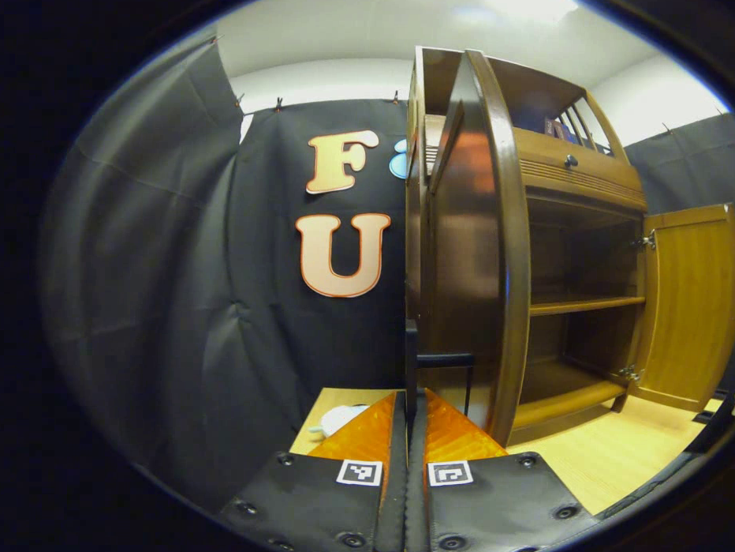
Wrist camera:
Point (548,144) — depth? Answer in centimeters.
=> About 33.7 centimeters
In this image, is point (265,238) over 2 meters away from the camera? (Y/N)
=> N
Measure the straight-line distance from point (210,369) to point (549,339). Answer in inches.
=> About 45.8 inches
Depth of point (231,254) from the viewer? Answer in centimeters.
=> About 83.7 centimeters
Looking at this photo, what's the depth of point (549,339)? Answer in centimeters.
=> About 67.2 centimeters
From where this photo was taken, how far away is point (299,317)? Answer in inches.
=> About 36.2 inches
